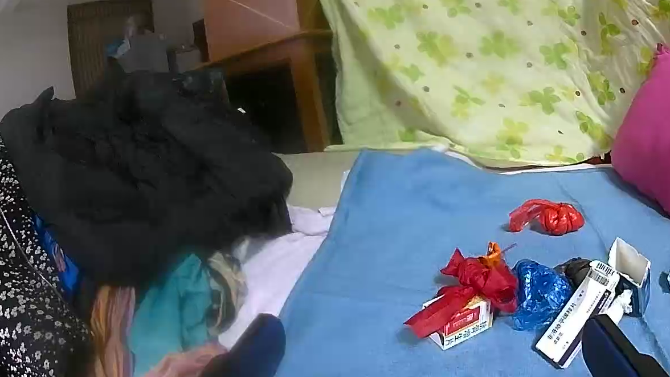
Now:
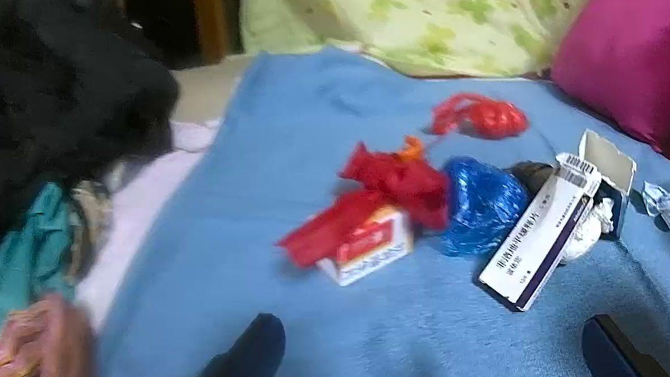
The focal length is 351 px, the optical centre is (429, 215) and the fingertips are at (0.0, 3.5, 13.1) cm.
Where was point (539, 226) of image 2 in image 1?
[575, 312]
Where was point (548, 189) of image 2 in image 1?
[583, 286]
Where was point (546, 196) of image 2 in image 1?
[581, 291]
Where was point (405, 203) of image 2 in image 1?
[488, 295]
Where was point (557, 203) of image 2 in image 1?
[588, 296]
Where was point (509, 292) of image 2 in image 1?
[554, 356]
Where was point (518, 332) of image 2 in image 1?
out of view
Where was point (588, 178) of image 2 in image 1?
[610, 278]
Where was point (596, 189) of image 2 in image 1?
[616, 285]
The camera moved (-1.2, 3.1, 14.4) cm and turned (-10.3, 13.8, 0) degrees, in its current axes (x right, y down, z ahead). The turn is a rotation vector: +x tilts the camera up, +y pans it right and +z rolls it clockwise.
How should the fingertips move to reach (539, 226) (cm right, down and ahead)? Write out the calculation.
In image 1: (575, 312)
Lens distortion: too large to triangulate
Depth by eye ~ 26.9 cm
Right of the camera ~ 8.7 cm
Down from the camera ~ 0.9 cm
From the fingertips = (right, down, depth) - fingertips = (8.7, 0.9, 26.9) - (0.0, 3.5, 13.1) = (8.7, -2.6, 13.8) cm
Between the fingers? no
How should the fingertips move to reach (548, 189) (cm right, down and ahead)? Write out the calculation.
In image 1: (583, 286)
Lens distortion: too large to triangulate
Depth by eye ~ 27.5 cm
Right of the camera ~ 9.7 cm
Down from the camera ~ -2.2 cm
From the fingertips = (right, down, depth) - fingertips = (9.7, -2.2, 27.5) - (0.0, 3.5, 13.1) = (9.7, -5.7, 14.4) cm
Between the fingers? no
